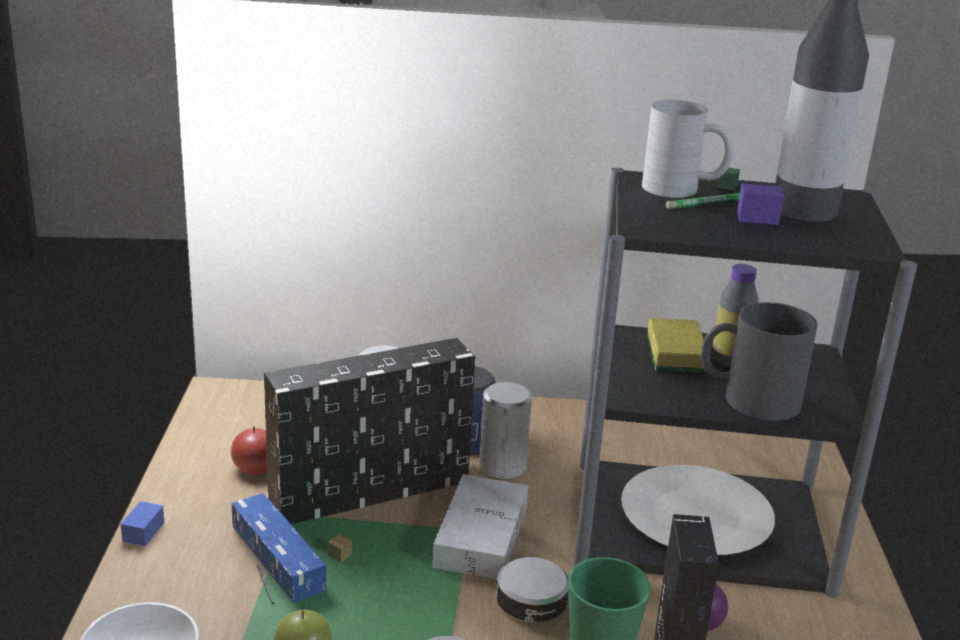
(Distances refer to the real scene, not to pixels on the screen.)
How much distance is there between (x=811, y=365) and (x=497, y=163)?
0.54 metres

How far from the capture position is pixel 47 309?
4.04 metres

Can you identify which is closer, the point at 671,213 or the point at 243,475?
the point at 671,213

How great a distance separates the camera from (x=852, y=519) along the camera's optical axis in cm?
139.7

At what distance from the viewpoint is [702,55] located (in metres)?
1.66

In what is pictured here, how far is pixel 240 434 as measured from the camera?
160.7 cm

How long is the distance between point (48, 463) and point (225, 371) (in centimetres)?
154.6

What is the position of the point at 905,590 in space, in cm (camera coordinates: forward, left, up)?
(292.6, -104.7, -66.6)

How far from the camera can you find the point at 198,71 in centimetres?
169.3

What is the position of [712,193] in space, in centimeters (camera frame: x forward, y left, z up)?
(142.2, -27.8, 15.1)

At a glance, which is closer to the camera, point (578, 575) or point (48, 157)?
point (578, 575)

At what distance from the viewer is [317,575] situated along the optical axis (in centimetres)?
139.3

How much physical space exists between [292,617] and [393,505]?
1.025ft

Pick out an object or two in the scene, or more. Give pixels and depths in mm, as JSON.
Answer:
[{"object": "pencil", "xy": [702, 200], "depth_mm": 1380}, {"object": "box", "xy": [368, 428], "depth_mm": 1514}]

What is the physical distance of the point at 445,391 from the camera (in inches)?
60.81

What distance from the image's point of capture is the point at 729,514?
1.56m

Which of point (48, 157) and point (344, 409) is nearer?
point (344, 409)

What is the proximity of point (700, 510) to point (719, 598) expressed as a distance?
222mm
